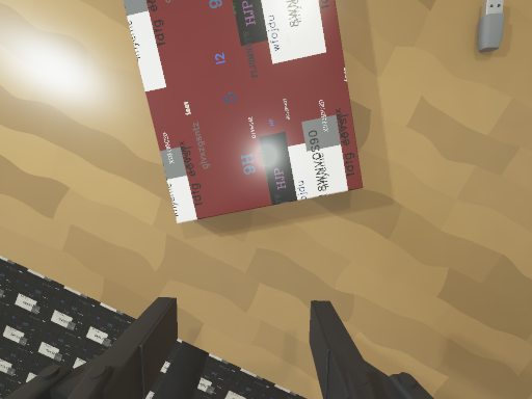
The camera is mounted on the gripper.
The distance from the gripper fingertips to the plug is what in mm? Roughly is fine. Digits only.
267
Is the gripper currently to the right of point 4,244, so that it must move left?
yes
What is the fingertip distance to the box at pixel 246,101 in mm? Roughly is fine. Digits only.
142
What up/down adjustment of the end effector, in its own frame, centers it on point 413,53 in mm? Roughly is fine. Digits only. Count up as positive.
172
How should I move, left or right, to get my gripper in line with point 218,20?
left
